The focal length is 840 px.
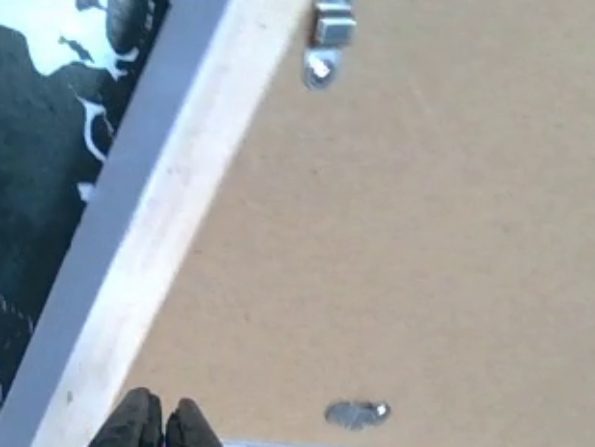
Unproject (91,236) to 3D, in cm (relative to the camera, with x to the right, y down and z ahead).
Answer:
(-4.3, 0.3, 17.2)

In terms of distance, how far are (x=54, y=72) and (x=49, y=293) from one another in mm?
51

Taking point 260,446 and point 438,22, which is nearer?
point 438,22

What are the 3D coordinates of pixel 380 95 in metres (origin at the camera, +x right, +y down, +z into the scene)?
(0.017, -0.027, 0.188)

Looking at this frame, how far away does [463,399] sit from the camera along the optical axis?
258 mm

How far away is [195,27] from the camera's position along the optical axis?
0.156m

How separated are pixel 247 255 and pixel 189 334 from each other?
23mm

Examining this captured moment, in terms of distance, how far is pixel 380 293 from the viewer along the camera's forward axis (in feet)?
0.716

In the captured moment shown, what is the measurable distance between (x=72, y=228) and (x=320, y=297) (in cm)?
6.5

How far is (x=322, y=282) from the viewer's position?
0.206m

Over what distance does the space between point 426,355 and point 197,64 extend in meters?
0.121

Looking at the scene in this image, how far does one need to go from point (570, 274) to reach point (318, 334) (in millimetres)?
83

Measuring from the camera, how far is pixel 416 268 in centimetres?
22.1

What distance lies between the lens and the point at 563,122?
22.0 centimetres

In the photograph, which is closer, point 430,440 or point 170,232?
point 170,232

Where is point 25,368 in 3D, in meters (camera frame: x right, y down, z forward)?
(-0.062, 0.033, 0.181)

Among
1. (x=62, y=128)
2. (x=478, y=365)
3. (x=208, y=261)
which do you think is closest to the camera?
(x=62, y=128)

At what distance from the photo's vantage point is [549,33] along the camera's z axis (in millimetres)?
204

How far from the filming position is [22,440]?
6.99 inches

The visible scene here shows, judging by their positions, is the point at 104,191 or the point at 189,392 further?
the point at 189,392

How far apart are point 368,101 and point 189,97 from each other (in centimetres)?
4.8

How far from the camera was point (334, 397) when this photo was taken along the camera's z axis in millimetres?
230

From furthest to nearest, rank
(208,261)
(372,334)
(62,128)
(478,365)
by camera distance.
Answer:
(478,365)
(372,334)
(208,261)
(62,128)
